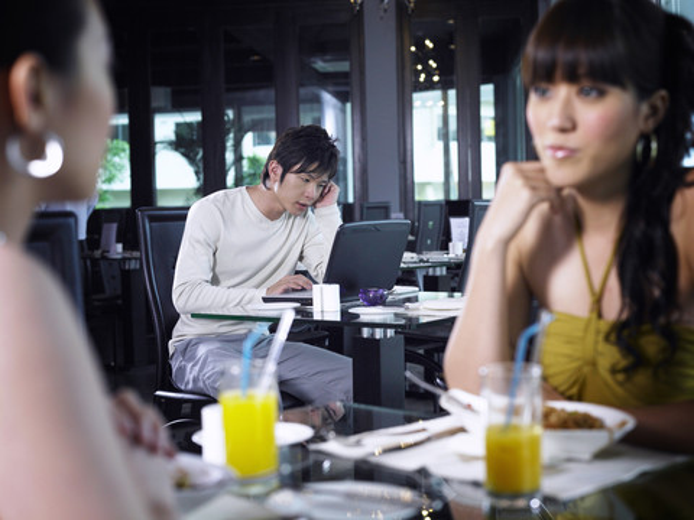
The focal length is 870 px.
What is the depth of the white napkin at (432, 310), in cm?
256.8
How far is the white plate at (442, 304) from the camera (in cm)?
262.8
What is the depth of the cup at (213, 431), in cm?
107.2
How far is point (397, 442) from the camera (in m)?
1.163
